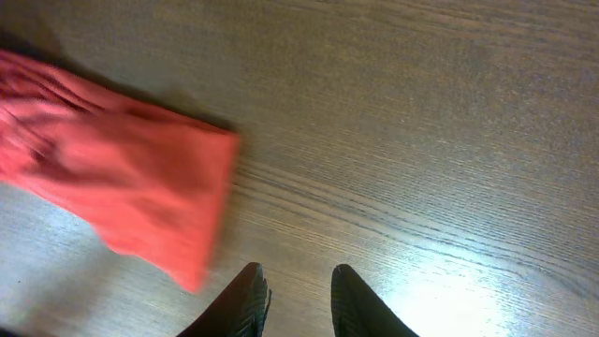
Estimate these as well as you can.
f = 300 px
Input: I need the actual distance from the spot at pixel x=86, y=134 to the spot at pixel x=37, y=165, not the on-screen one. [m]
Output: about 0.082 m
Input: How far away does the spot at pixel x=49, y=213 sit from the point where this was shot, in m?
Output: about 0.354 m
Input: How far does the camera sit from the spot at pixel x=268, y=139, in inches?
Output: about 10.7 in
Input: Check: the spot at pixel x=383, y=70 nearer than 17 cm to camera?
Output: no
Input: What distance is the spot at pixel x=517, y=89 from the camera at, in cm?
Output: about 22.2 cm
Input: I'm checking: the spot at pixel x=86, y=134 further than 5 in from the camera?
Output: yes
